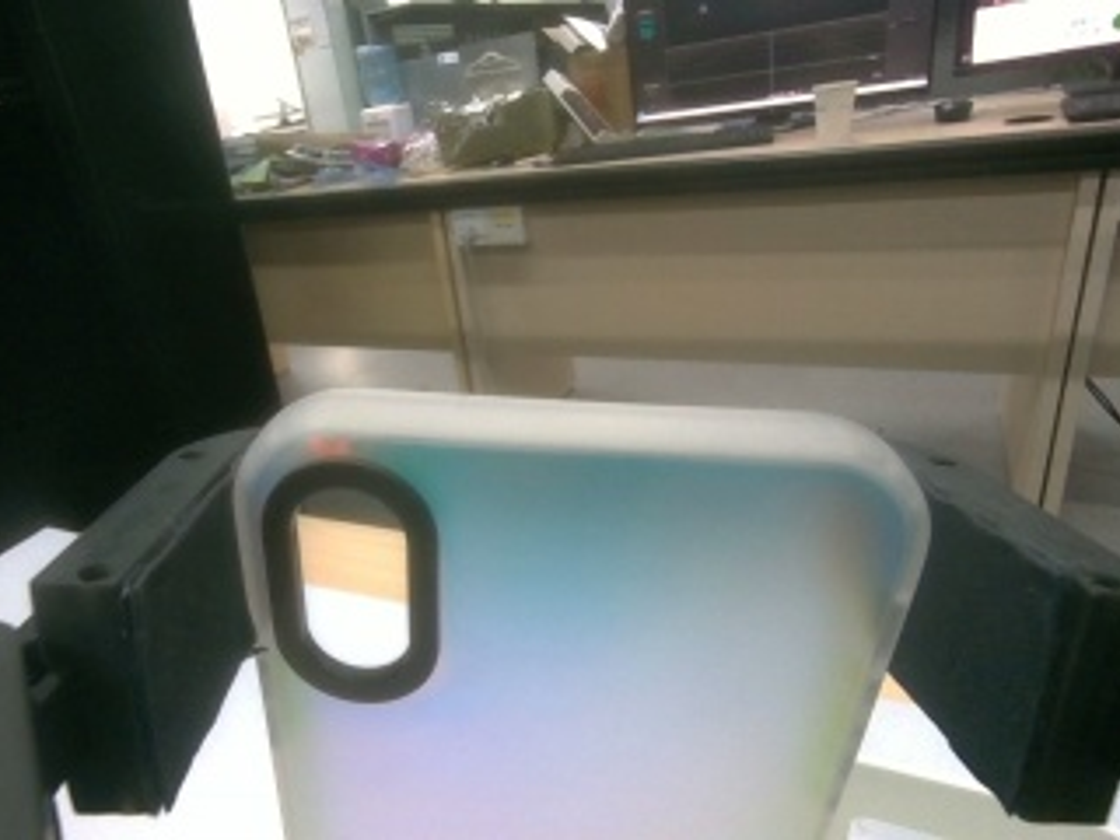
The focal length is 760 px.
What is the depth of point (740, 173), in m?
1.183
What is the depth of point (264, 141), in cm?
200.9
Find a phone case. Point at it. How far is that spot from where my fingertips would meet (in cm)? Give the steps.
Where the fingertips would meet: pixel (543, 465), depth ≈ 11.2 cm
Phone case: pixel (666, 554), depth ≈ 7.7 cm
Forward = object depth - fingertip depth = 7.7 - 11.2 = -3.5 cm
Right of the fingertips ≈ 1.0 cm
Down from the fingertips ≈ 0.7 cm
Straight-line distance = √(forward² + right² + down²) = √((-3.5)² + 1.0² + 0.7²) = 3.7 cm
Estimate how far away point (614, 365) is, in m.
2.445
